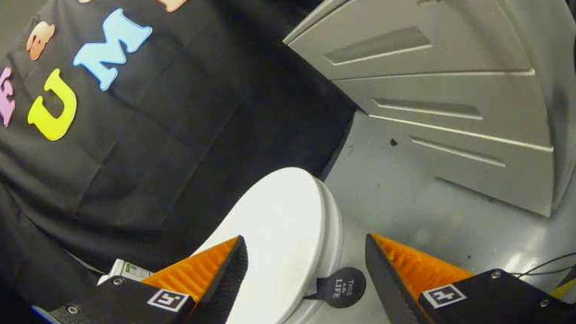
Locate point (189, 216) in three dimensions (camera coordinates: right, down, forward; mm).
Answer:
(-440, 289, 1031)

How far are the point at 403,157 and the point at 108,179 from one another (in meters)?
1.217

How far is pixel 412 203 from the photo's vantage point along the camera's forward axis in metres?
0.705

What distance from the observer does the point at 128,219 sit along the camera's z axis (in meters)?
0.923

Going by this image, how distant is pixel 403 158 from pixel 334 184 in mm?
374

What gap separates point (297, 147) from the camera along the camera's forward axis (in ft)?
3.959

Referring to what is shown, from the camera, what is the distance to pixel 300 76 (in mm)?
1177

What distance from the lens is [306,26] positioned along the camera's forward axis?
0.312 meters

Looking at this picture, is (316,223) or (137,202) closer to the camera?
(316,223)

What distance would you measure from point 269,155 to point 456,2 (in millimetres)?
1074

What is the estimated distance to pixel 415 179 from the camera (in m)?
0.746

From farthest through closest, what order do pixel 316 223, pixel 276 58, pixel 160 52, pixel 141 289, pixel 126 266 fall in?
pixel 276 58
pixel 160 52
pixel 126 266
pixel 316 223
pixel 141 289

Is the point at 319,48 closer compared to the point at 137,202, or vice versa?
the point at 319,48

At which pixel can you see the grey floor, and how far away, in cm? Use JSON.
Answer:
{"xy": [401, 186], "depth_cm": 78.7}

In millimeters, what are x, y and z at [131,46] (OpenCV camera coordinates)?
(-728, -565, 843)

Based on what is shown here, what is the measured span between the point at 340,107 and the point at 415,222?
33.48 inches

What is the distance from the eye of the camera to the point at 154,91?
3.022 feet

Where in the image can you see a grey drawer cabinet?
[454, 79]

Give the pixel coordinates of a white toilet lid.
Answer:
(284, 247)

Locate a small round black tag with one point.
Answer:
[340, 287]

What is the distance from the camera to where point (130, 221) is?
0.927m
